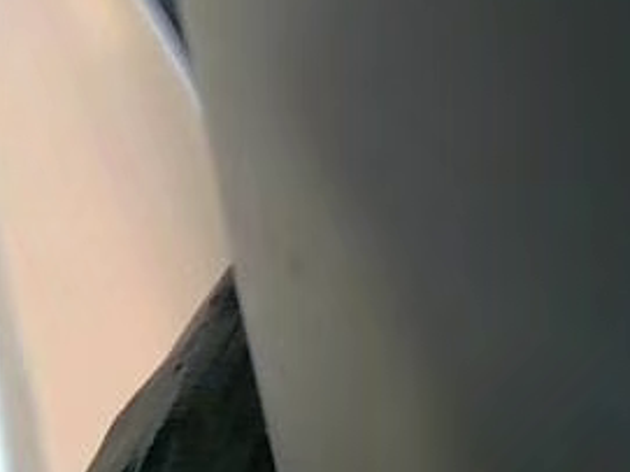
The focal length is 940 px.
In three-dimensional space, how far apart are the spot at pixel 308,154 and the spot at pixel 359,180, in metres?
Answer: 0.004 m.
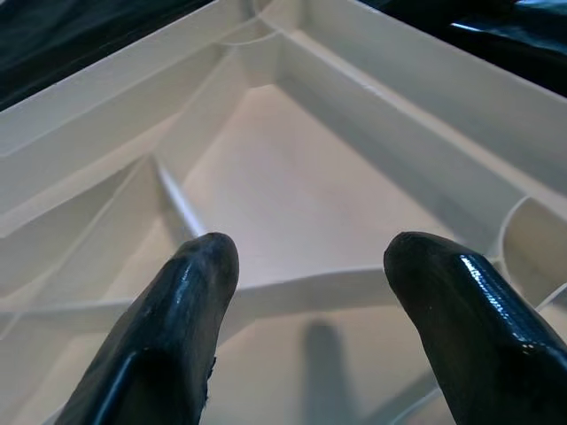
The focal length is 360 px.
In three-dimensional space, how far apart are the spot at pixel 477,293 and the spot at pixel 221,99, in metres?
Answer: 0.184 m.
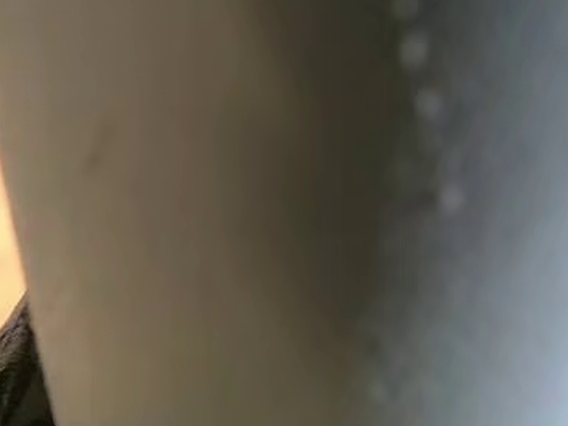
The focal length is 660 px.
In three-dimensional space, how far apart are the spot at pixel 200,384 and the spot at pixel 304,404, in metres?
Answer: 0.009 m.
